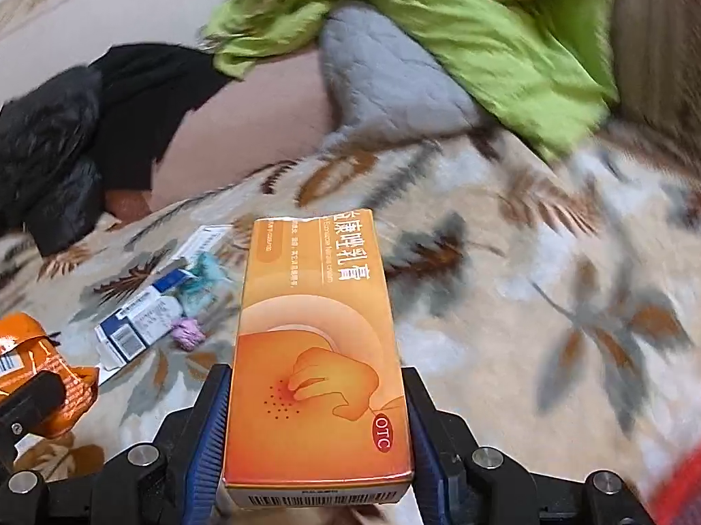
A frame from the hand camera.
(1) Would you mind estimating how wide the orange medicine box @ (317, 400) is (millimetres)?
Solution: roughly 46 millimetres
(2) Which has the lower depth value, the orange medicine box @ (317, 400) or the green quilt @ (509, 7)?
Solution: the orange medicine box
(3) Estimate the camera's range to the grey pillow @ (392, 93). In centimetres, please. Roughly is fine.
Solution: roughly 60 centimetres
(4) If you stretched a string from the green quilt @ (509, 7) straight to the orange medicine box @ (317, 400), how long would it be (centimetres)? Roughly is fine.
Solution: roughly 77 centimetres
